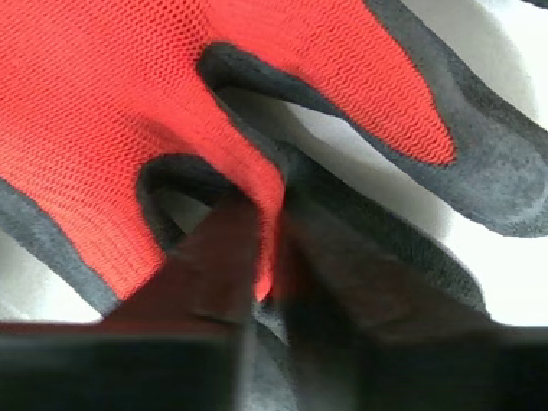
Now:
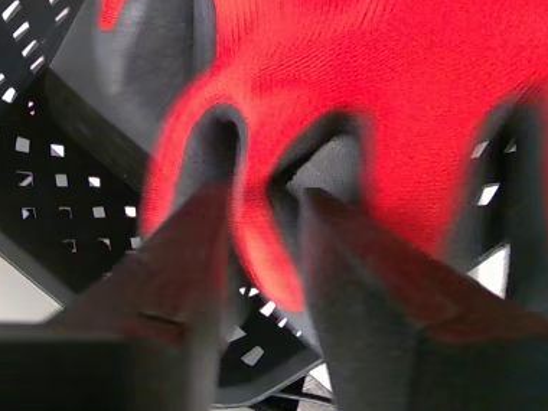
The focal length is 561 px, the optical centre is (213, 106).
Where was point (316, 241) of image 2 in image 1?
on the gripper
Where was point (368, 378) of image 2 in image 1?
on the gripper
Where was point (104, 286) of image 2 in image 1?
on the gripper
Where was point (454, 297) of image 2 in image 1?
on the gripper
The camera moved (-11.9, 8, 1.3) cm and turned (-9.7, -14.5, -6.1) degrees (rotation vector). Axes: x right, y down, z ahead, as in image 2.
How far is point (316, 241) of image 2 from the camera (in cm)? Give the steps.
Same point in image 1: it moves with the camera, so can't triangulate
Depth ≈ 9.1 cm
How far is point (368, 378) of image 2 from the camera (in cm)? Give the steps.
Same point in image 1: it moves with the camera, so can't triangulate
Depth ≈ 7.1 cm
